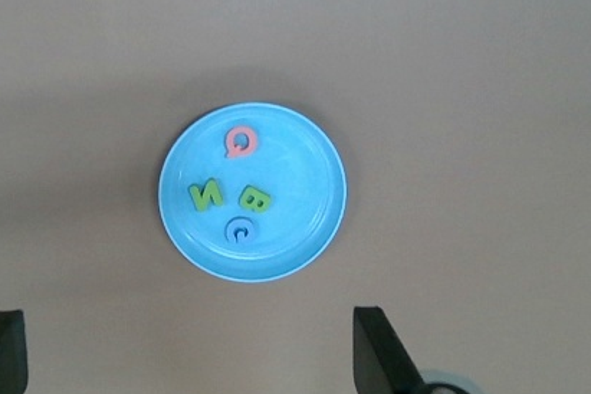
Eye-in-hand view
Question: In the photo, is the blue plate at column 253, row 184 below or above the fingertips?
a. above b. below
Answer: a

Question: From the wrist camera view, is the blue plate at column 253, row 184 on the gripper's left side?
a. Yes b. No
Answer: b

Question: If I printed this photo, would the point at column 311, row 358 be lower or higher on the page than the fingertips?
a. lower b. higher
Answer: a

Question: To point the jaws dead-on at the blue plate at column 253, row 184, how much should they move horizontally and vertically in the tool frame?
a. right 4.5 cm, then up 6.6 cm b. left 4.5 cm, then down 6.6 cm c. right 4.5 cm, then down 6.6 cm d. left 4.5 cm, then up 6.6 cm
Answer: c

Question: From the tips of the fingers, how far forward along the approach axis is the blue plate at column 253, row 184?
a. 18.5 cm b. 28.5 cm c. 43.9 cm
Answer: c

